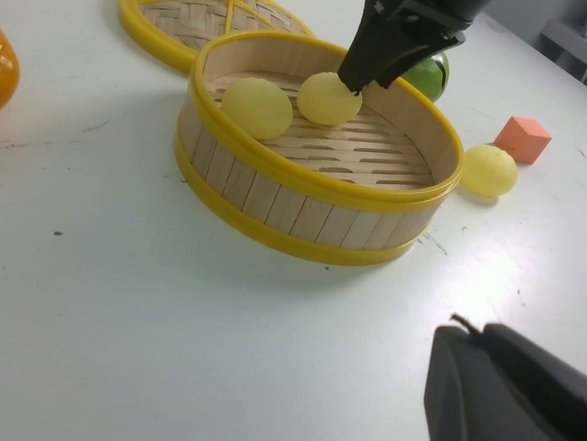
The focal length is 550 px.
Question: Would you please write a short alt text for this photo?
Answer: Black gripper fingers near a round bamboo steamer holding two pale yellow, rounded objects.

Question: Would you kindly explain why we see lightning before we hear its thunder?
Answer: Light travels through air much faster than sound does, so the flash reaches us first.

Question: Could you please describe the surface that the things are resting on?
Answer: They are resting on a smooth, pale whitish surface with a few small marks.

Question: dist the basket at 293,208 to pixel 164,39, in centimeters?
Answer: ~25.3 cm

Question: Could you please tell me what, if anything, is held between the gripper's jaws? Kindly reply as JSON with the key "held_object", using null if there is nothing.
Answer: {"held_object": null}

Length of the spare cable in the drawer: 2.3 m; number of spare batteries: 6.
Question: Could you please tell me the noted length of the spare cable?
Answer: It is 2.3 m.

